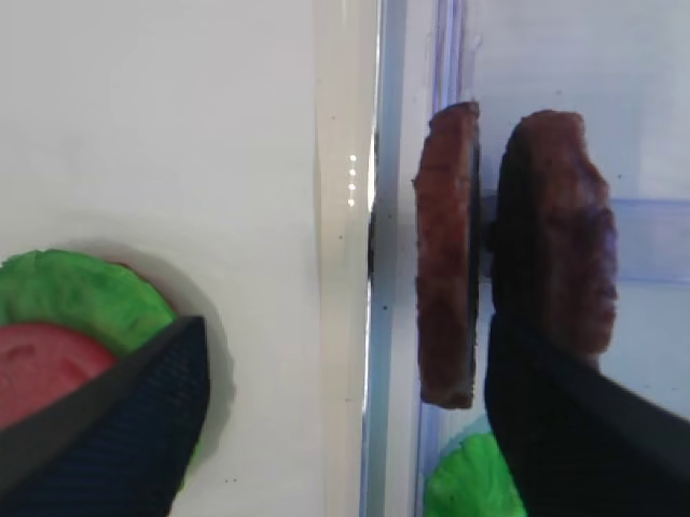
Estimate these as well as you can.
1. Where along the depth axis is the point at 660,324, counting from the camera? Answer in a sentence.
The distance between the lens and the point at 660,324 is 213 mm.
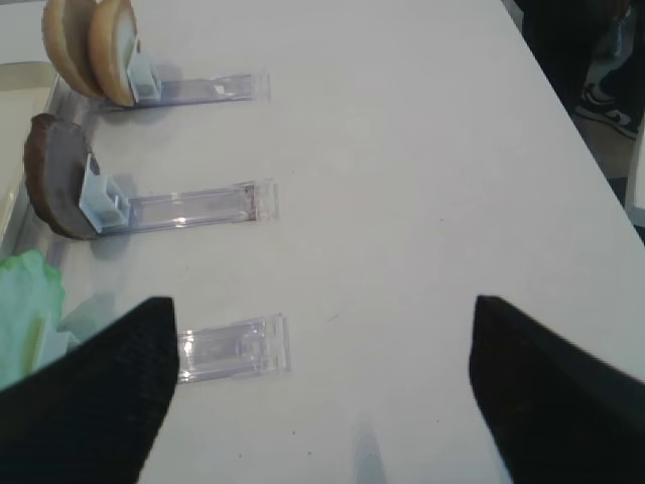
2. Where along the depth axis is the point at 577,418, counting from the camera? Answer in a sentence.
The distance between the lens and the point at 577,418 is 76 mm.
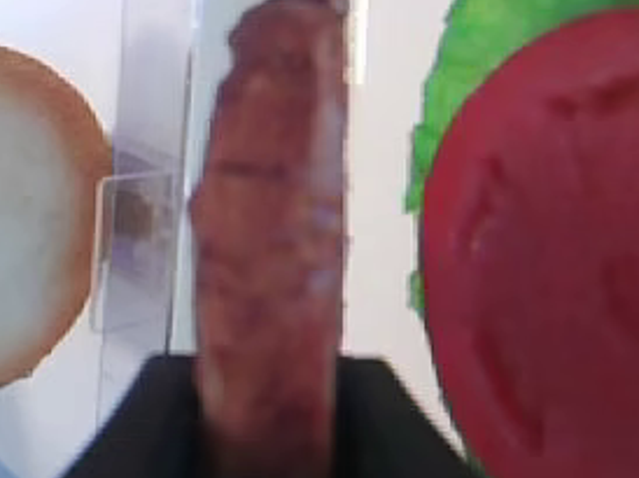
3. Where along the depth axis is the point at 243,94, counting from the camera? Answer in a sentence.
The distance between the lens and the point at 243,94 is 108 mm.
